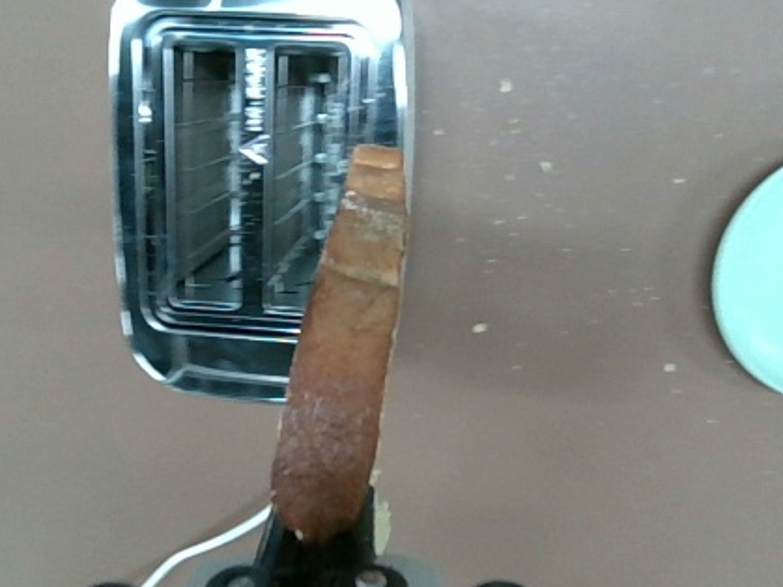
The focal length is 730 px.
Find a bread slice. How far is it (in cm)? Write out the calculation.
Position in the image: (327, 443)
Endpoints: (299, 337), (389, 352)
Size in pixels = √((389 − 299)² + (352 − 337)²) = 91 px
True size ≈ 1.8 cm
Distance from the camera = focal length × true size / size in pixels = 730 × 1.8 / 91 = 14.4 cm
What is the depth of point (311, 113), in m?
0.40
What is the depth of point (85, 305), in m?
0.59
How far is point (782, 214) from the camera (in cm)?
52.3
